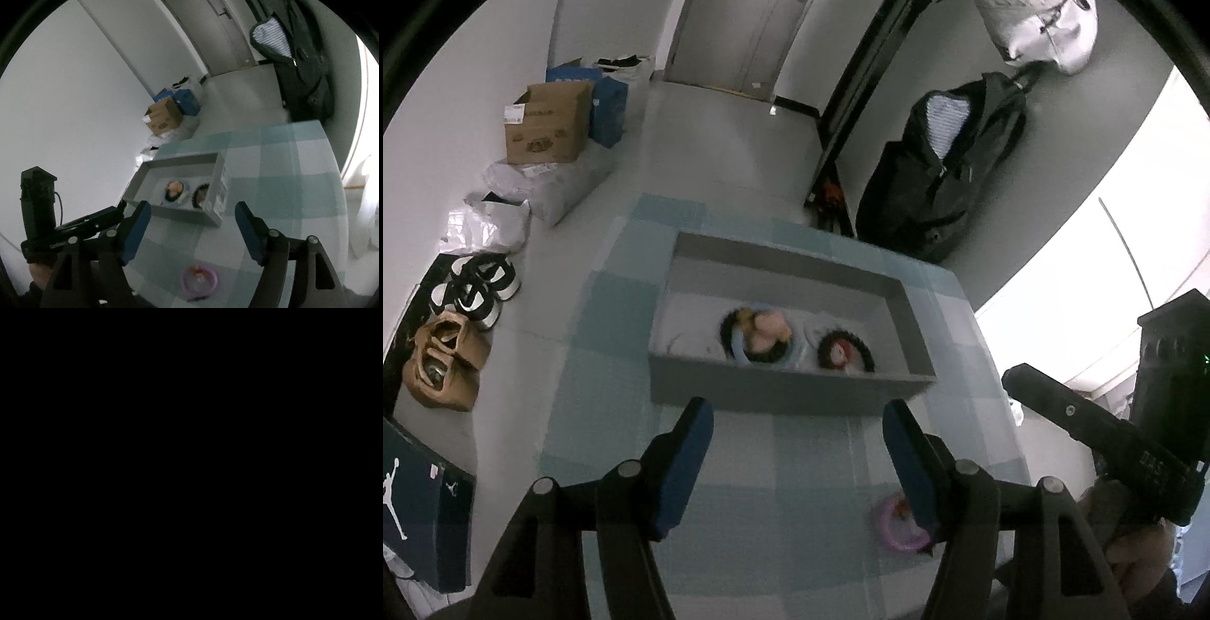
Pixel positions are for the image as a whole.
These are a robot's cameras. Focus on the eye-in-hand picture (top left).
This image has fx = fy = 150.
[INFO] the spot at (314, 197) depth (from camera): 14.8 cm
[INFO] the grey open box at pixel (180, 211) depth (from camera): 18.6 cm
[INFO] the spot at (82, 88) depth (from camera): 72.4 cm
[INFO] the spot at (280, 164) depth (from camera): 21.5 cm
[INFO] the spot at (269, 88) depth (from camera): 117.5 cm
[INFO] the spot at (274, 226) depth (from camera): 16.0 cm
